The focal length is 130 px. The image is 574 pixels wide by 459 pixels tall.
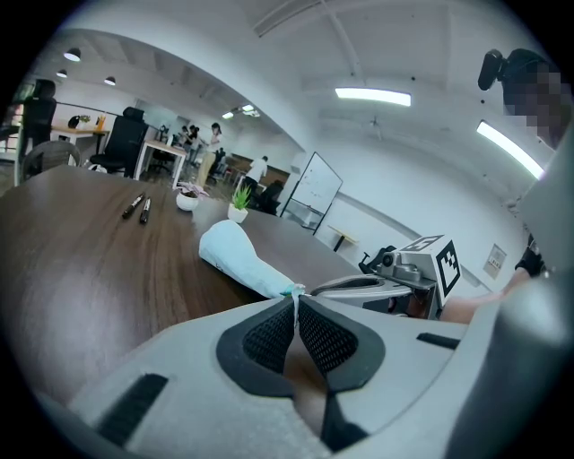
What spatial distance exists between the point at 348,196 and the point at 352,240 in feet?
3.484

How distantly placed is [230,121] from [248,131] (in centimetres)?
88.8

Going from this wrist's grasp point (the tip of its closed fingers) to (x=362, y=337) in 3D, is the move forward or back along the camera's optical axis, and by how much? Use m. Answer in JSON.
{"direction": "back", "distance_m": 0.051}

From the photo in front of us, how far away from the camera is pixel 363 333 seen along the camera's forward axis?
61 mm

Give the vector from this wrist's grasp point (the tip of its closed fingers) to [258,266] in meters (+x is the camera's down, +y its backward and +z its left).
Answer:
(0.009, -0.109, 0.064)

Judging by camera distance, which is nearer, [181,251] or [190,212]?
[181,251]

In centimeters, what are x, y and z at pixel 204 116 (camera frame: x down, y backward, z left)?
(-450.1, -384.2, 348.9)

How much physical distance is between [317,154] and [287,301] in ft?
7.997

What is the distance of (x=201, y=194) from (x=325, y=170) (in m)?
2.459

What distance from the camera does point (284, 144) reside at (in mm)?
4198

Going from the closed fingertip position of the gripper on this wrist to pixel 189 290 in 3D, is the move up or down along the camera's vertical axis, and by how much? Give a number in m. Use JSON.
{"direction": "down", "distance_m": 0.031}

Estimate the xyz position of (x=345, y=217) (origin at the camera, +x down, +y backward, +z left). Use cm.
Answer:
(-27.4, -291.4, -119.7)

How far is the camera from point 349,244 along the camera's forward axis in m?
2.804

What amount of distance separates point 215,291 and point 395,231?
302.9 cm

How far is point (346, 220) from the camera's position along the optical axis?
9.488 feet

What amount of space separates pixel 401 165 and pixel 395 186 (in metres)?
0.512

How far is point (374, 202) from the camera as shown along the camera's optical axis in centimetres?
255.2

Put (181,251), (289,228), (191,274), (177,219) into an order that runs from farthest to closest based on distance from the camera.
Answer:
(289,228), (177,219), (181,251), (191,274)

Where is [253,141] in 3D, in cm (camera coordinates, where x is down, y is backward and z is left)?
(-366.8, -491.3, 161.1)

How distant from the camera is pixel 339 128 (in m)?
3.062

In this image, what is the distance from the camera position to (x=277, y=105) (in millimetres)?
2231

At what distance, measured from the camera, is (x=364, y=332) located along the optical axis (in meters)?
0.061

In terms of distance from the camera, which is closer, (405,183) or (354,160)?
(405,183)

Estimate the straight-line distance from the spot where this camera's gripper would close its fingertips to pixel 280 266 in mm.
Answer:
231

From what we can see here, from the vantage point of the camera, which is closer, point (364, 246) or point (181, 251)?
point (181, 251)

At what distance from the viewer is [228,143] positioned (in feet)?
15.858

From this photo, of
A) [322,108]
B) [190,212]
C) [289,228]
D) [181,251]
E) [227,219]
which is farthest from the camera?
[322,108]
